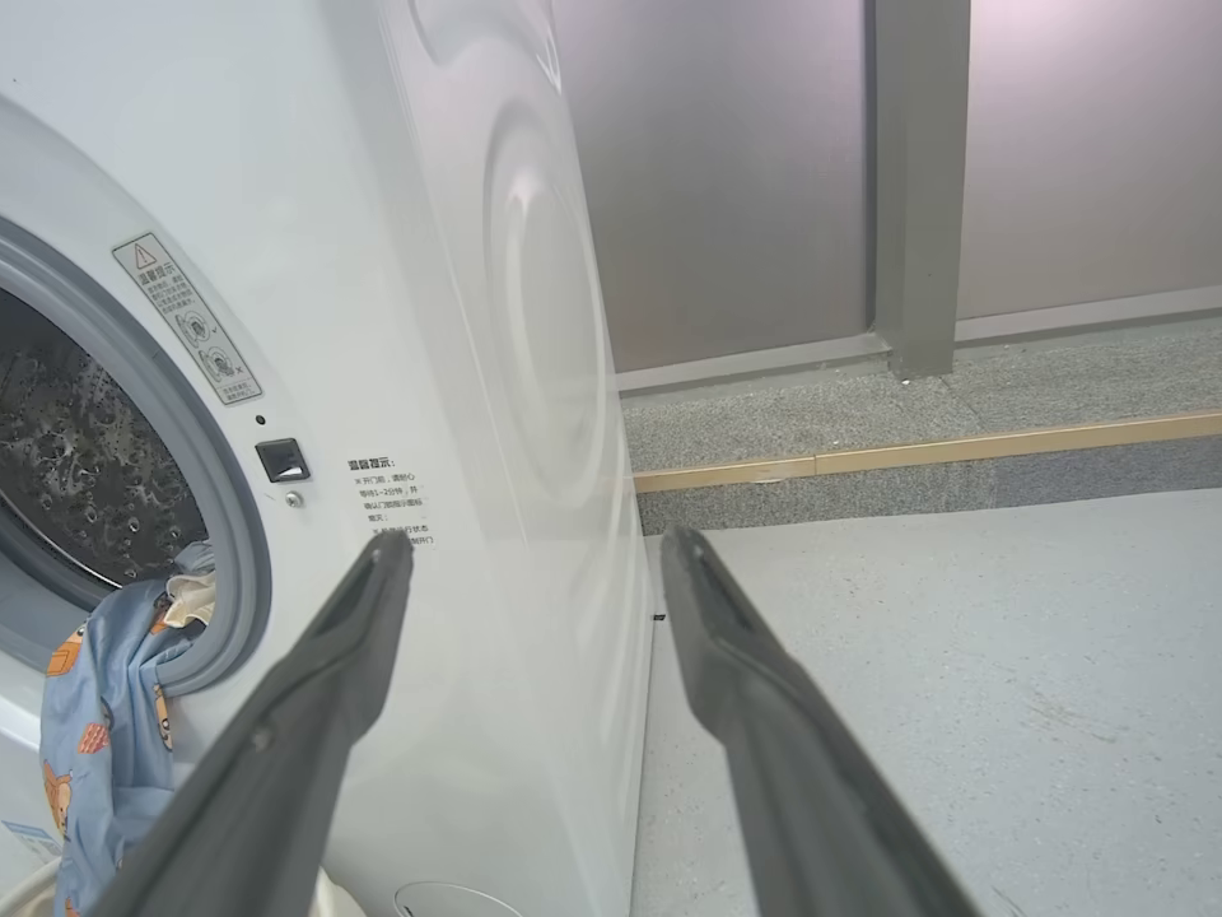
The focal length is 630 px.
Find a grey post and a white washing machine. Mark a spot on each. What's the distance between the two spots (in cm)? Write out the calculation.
Grey post: at (933, 154), depth ≈ 91.6 cm
White washing machine: at (227, 195), depth ≈ 24.4 cm
Difference in the image plane ≈ 79.1 cm
Depth difference = 91.6 - 24.4 = 67.2 cm
Straight-line distance = √(difference in the image plane² + depth difference²) = √(79.1² + 67.2²) = 103.8 cm
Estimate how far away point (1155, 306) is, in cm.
100.2
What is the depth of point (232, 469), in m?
0.332
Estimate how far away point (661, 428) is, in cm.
110.6
